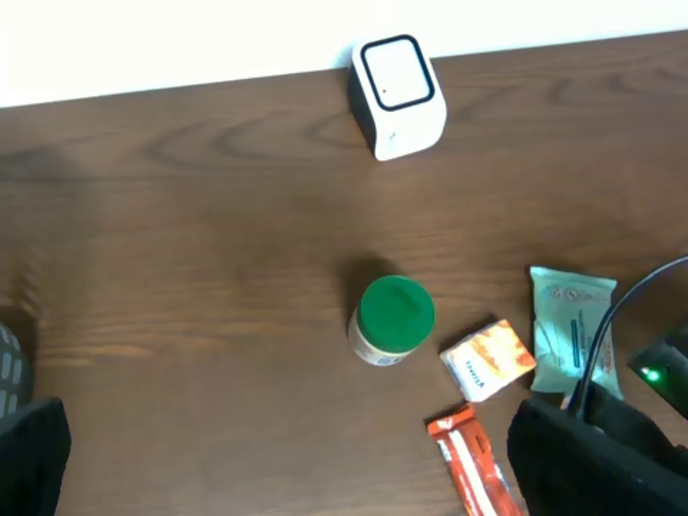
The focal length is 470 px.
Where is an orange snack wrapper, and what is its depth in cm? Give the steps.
Pixel: (456, 430)
Endpoints: (454, 478), (494, 459)
Apparent span = sqrt((494 - 454)^2 + (478 - 459)^2) = 44 px
True span ≈ 4.2 cm
Distance = focal length * true span / apparent span = 470 * 4.2 / 44 = 44.9 cm
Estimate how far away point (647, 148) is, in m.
0.584
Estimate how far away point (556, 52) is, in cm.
65.0
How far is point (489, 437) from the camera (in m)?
0.445
